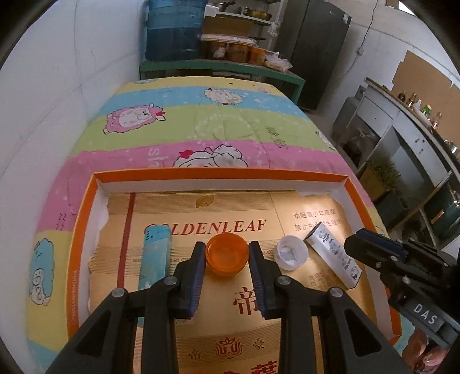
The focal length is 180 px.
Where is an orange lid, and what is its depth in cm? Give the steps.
Position in the image: (227, 251)
Endpoints: (227, 232), (227, 276)
Span in pixels = 276 - 232 = 44 px
Physical span ~ 3.2 cm
Distance from the camera = focal length * physical span / span in pixels = 180 * 3.2 / 44 = 13.1 cm
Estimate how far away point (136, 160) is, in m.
0.196
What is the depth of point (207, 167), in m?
0.159
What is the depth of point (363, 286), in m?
0.140
